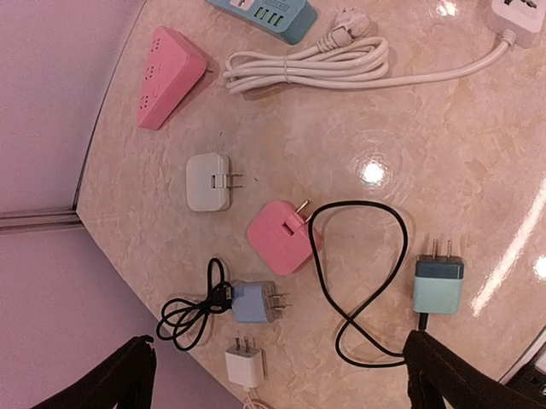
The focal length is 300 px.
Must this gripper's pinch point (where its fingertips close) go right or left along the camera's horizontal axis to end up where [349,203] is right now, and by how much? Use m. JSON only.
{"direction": "right", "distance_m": 0.064}

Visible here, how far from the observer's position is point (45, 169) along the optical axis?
0.475 m

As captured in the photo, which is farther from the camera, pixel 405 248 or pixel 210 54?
pixel 210 54

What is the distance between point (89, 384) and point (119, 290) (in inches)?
19.44

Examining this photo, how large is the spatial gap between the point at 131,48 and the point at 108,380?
532mm

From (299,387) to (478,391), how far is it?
0.301 metres

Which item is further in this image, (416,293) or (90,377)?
(416,293)

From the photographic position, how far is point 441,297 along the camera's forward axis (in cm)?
20.9

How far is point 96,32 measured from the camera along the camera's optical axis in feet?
1.357

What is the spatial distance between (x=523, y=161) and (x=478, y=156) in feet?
0.142

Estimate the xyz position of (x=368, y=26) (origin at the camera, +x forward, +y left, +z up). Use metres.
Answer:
(0.233, -0.087, 0.163)

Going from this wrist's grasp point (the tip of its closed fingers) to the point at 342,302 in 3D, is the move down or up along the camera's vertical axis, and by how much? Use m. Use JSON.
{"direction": "down", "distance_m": 0.043}

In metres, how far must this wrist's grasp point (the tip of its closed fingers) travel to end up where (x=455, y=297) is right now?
0.182

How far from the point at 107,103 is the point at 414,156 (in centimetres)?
50.3

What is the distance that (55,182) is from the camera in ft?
1.672

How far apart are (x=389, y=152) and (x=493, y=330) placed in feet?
0.631

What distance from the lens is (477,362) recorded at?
21.1 cm

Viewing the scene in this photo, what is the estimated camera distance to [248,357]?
30.7cm

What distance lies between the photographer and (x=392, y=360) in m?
0.252

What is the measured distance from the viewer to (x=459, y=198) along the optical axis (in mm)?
223

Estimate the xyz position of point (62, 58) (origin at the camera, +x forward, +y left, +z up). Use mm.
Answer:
(391, 367, 255)

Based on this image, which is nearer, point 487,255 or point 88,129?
point 487,255

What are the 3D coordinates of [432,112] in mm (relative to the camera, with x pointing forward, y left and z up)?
(230, -138, 81)

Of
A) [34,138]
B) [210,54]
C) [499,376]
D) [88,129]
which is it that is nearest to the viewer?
[499,376]

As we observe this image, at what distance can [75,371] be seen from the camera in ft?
0.984

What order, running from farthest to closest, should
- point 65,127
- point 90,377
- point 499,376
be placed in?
point 65,127, point 499,376, point 90,377

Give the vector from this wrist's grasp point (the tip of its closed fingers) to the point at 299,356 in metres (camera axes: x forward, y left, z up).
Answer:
(0.209, -0.026, -0.116)
